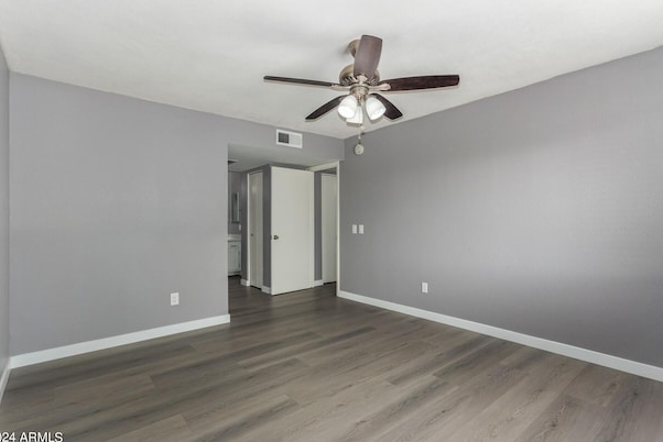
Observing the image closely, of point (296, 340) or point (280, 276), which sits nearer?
point (296, 340)

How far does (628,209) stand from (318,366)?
273cm

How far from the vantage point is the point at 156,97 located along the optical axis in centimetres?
321

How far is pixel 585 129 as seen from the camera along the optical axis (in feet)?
8.63

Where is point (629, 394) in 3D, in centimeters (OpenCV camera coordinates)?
(203, 118, 212)

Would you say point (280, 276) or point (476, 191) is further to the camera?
point (280, 276)

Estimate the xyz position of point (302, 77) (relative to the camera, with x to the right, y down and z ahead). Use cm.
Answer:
(-24, -122, 272)

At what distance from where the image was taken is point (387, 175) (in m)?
4.28

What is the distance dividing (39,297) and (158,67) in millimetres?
2167

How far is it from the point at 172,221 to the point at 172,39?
1849 millimetres

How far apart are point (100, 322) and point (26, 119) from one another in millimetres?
1855

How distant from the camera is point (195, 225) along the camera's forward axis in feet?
11.7

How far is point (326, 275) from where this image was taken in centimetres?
594

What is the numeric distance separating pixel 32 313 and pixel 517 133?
4591 mm

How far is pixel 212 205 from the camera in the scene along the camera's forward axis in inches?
146

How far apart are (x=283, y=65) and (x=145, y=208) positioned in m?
1.99

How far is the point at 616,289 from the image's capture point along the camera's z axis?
2481 mm

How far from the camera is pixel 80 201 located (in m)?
2.93

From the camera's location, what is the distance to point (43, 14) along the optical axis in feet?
6.43

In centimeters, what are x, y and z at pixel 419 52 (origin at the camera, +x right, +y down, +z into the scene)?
(65, -125, 235)

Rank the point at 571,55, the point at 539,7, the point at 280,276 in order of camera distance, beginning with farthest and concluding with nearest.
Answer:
the point at 280,276
the point at 571,55
the point at 539,7

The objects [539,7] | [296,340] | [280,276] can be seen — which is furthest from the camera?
[280,276]

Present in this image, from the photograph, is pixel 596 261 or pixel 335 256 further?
pixel 335 256
